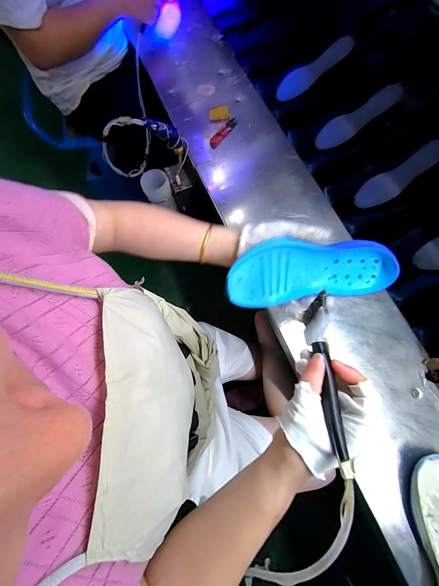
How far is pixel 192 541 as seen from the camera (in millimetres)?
259

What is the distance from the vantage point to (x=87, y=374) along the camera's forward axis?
0.684ft

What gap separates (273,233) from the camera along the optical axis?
0.351 meters

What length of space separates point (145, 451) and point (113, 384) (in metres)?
0.061

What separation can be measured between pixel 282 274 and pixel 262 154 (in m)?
0.414

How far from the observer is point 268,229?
352 mm

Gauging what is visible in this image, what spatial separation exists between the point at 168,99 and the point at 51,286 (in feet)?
2.341

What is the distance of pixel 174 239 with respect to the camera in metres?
0.369

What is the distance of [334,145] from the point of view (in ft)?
2.195

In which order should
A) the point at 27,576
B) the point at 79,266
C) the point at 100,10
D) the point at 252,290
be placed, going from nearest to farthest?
the point at 27,576 → the point at 79,266 → the point at 252,290 → the point at 100,10

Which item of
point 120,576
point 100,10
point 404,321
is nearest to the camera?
point 120,576

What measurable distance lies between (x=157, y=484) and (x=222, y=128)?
28.54 inches

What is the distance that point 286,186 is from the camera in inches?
23.71

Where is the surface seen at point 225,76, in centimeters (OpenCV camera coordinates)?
(1.7, -61.0, 70.5)

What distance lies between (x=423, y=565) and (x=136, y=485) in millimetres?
514

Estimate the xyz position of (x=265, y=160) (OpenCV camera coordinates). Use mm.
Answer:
(115, -328, 621)

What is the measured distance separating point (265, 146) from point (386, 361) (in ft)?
1.827

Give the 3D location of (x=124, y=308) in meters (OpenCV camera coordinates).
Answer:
(-0.094, 0.015, 0.252)

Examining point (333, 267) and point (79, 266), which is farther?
point (333, 267)

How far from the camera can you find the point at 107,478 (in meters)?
0.184

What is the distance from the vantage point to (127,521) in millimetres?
189

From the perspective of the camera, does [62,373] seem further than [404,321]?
No

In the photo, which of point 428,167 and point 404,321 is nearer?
point 404,321
